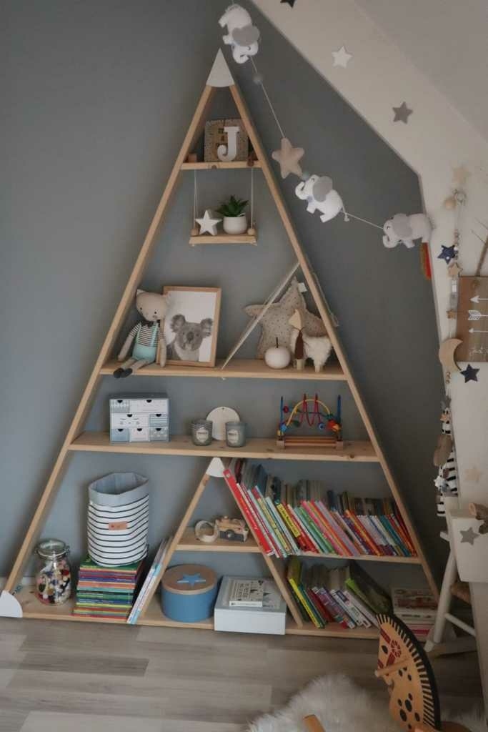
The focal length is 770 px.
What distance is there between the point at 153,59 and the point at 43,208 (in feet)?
2.02

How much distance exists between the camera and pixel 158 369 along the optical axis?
2.51m

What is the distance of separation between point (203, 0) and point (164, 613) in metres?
2.04

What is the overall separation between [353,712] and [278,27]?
1.85 m

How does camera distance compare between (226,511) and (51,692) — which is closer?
(51,692)

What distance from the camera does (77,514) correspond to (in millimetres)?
2832

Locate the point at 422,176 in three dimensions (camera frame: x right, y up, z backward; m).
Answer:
(0.46, 0.49, -1.97)

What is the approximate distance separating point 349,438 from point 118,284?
0.95 metres

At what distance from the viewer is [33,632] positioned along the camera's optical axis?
260 centimetres

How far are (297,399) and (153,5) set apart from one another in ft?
4.52

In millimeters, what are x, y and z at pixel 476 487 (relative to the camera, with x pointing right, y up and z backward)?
(639, -334, -2115)

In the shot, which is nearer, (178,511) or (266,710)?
(266,710)

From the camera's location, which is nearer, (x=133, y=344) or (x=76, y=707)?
(x=76, y=707)

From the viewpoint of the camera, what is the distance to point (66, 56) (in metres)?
2.54

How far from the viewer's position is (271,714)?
2.17m

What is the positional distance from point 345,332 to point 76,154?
1.09 metres

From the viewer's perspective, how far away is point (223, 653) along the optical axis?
2484 mm

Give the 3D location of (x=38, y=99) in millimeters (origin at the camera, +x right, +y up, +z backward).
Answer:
(-687, 892, -2576)

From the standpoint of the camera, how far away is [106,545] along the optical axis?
8.66 feet

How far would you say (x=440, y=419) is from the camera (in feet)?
8.45

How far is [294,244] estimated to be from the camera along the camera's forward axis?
7.75 feet
